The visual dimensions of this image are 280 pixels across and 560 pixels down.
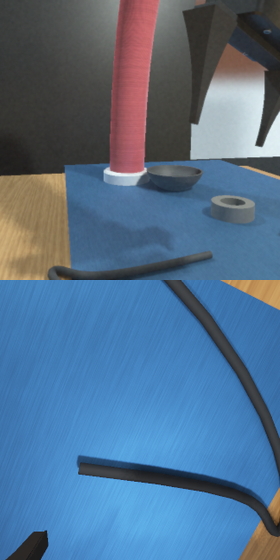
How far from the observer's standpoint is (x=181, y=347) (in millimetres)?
216

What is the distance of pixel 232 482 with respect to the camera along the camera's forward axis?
0.254 m

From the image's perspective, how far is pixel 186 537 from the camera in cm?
26.7

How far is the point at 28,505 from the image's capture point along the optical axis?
0.796 feet

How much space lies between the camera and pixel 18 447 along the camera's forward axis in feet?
0.748

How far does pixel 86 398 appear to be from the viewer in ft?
0.726

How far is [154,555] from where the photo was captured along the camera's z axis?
0.882 feet
